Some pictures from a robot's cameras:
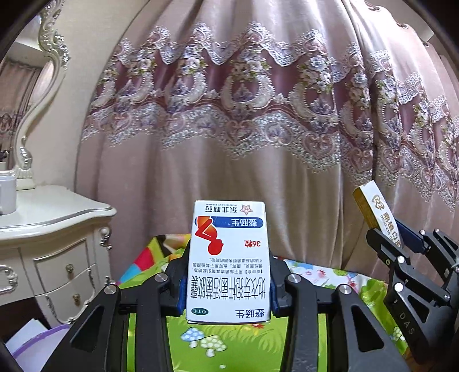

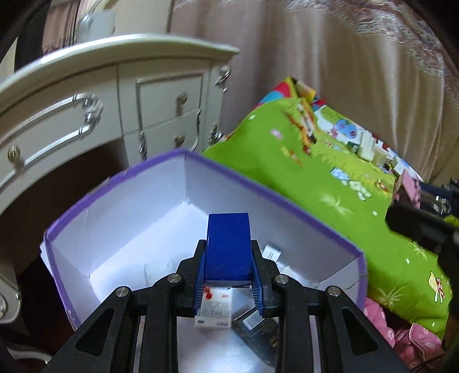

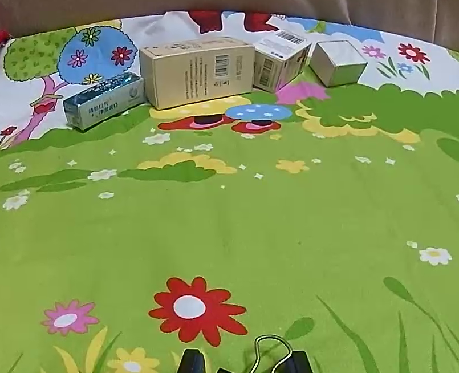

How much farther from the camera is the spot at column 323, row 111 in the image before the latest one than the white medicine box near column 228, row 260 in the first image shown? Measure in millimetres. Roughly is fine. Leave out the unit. 501
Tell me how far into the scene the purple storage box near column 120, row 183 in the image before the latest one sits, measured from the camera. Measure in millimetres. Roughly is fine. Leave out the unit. 204
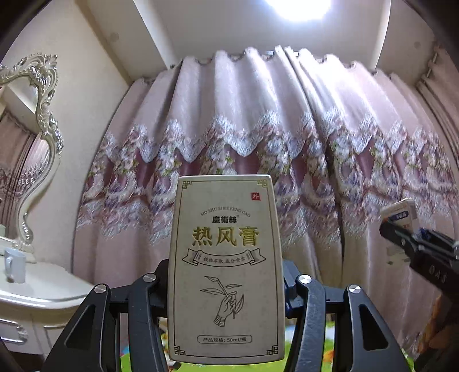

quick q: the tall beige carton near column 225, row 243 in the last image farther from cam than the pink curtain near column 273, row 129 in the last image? no
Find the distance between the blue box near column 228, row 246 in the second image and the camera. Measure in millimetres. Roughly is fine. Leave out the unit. 104
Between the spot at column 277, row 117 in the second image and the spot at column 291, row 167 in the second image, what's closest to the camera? spot at column 291, row 167 in the second image
